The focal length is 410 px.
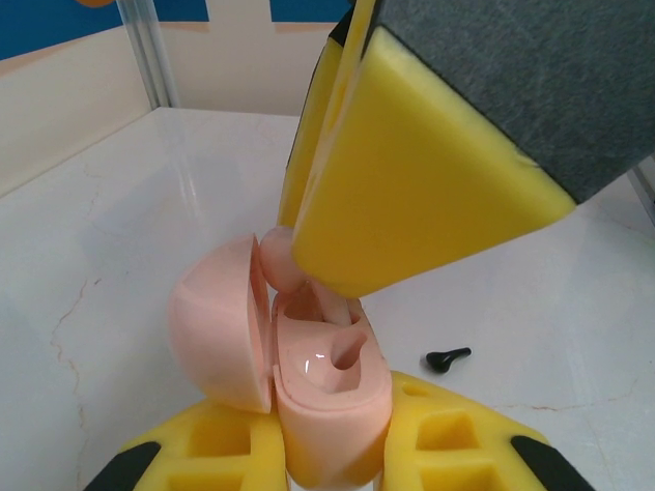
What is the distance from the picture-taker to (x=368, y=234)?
6.4 centimetres

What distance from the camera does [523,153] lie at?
0.165 feet

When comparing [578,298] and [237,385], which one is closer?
[237,385]

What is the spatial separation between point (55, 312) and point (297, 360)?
0.33 meters

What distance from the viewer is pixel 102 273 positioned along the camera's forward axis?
0.37 m

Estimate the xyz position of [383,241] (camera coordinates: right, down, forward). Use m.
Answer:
(0.009, -0.001, 0.064)

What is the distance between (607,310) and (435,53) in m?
0.33

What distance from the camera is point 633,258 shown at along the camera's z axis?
350 mm

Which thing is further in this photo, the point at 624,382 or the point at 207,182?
the point at 207,182

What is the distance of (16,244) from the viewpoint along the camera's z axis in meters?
0.41

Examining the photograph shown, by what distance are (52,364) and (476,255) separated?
1.133 feet

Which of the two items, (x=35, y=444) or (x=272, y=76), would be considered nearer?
(x=35, y=444)

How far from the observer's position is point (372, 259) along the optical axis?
0.220 ft

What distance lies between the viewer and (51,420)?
10.07 inches

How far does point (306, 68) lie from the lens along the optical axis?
65.8cm

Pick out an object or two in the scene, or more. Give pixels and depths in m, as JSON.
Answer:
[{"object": "charging case", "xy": [326, 395], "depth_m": 0.069}]

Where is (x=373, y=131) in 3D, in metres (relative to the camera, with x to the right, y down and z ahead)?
(0.006, -0.015, 0.052)

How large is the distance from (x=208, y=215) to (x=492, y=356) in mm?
305
